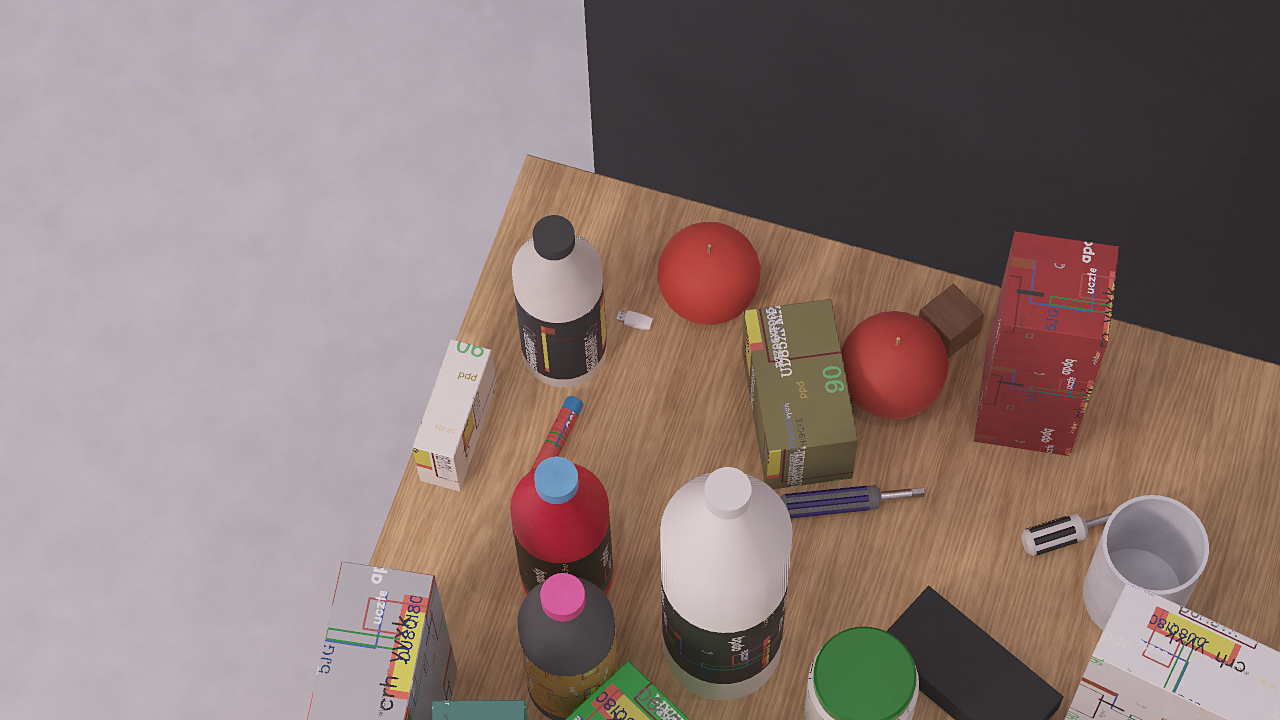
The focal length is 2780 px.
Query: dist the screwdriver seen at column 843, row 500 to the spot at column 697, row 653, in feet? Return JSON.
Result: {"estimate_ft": 0.7}
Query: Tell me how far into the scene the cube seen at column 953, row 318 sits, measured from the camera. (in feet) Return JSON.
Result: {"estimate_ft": 7.0}
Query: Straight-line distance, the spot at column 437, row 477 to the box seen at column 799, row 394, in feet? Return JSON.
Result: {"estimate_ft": 0.9}
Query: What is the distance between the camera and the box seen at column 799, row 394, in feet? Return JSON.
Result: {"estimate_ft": 6.7}
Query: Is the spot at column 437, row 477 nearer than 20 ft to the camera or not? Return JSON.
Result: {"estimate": true}
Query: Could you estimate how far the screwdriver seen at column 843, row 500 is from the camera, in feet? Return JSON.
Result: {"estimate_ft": 6.8}
